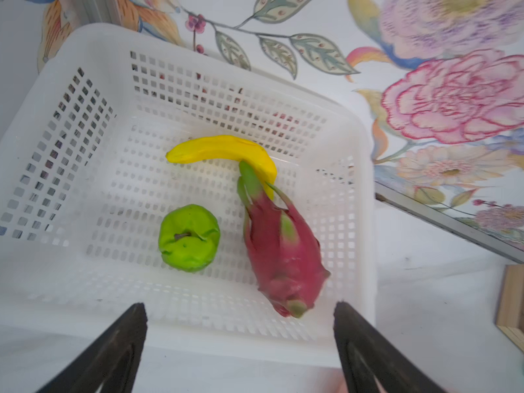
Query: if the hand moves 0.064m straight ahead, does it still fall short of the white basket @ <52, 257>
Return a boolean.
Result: true
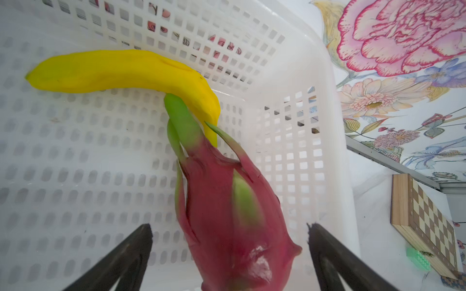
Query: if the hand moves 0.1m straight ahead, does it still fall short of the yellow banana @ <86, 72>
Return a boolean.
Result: false
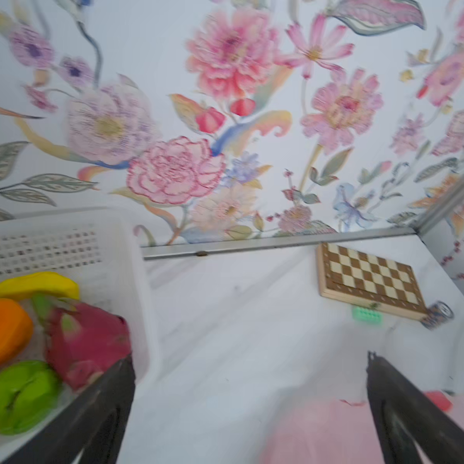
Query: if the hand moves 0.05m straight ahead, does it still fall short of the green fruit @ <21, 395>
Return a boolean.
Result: true
